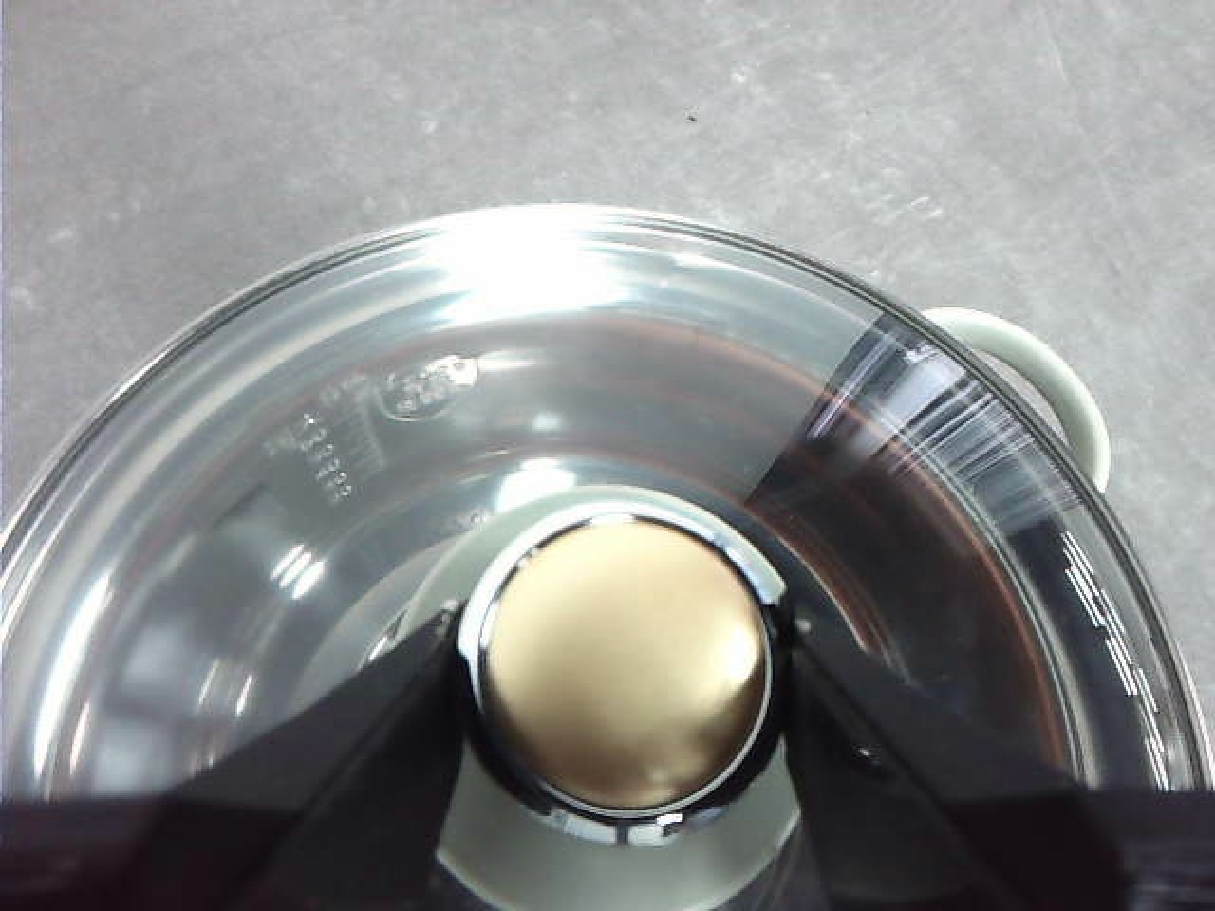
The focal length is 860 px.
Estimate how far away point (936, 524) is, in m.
0.21
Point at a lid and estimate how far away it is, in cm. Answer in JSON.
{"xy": [445, 380], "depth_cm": 22.2}
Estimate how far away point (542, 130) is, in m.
0.41
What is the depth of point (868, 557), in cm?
22.4
